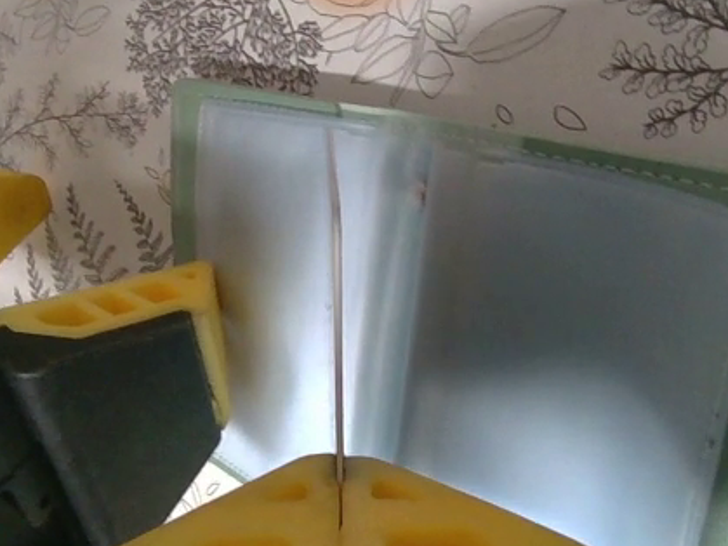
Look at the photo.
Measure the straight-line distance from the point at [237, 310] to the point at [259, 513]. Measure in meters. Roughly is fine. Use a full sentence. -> A straight line from the point at [237, 310] to the point at [259, 513] would be 0.11 meters long.
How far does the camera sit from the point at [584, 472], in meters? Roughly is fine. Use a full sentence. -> Relative to the camera, the point at [584, 472] sits at a depth of 0.13 meters.
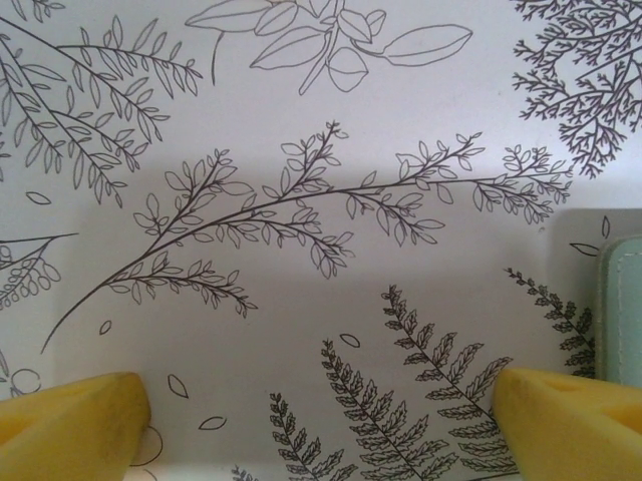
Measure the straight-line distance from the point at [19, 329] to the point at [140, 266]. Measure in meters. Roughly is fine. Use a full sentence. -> A straight line from the point at [19, 329] to the point at [140, 266] would be 0.03 meters long.
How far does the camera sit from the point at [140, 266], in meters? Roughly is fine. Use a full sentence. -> Relative to the camera, the point at [140, 266] sits at a depth of 0.09 meters.
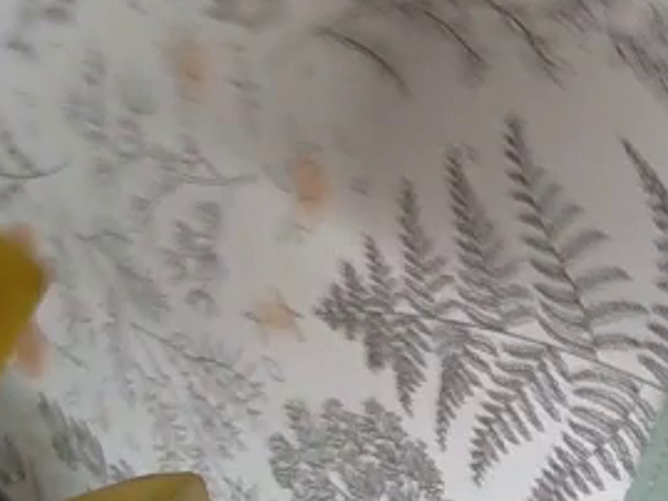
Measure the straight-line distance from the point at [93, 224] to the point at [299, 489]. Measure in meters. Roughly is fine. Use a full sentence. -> A straight line from the point at [93, 224] to the point at [299, 489] would be 0.12 meters long.
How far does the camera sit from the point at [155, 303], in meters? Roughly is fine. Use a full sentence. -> Relative to the camera, the point at [155, 303] sits at a depth of 0.34 meters.
